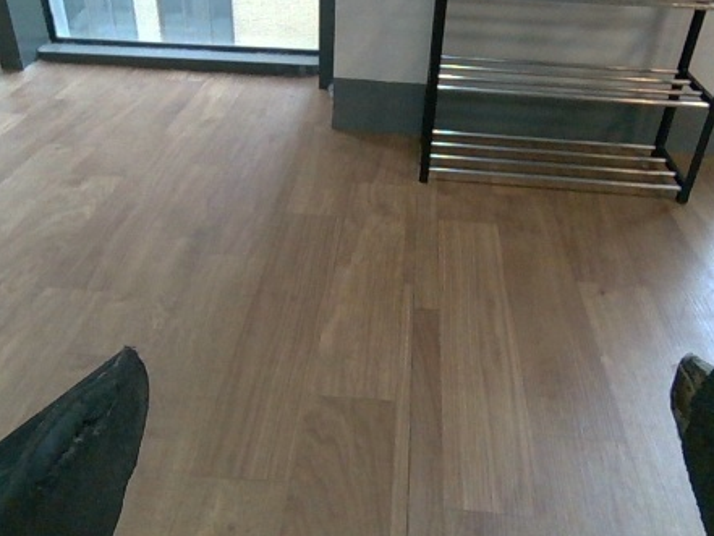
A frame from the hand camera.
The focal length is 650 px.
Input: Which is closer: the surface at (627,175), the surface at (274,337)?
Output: surface at (274,337)
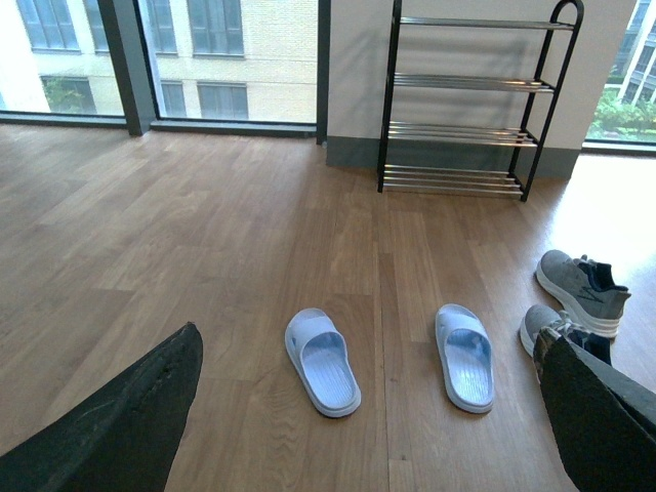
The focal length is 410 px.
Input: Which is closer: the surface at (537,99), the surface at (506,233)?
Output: surface at (506,233)
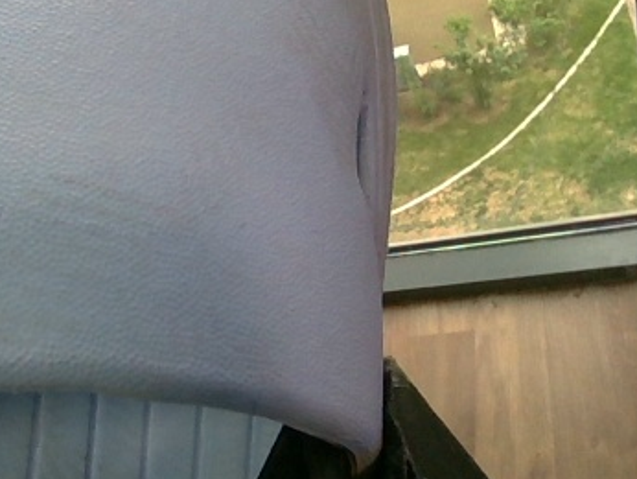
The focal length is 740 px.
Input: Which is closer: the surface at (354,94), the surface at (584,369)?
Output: surface at (354,94)
